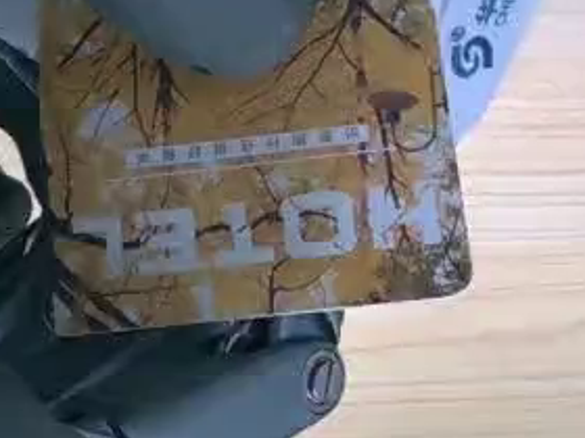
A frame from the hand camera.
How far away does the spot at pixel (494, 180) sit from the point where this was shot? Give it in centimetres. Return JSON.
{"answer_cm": 24.7}
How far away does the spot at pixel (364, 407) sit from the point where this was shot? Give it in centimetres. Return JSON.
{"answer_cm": 31.1}
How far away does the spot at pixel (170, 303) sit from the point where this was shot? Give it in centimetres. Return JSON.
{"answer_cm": 12.1}
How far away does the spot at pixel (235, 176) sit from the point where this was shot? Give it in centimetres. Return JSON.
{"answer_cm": 12.2}
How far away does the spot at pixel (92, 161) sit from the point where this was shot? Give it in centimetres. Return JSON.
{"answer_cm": 12.3}
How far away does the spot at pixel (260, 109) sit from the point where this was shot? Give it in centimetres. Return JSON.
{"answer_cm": 12.3}
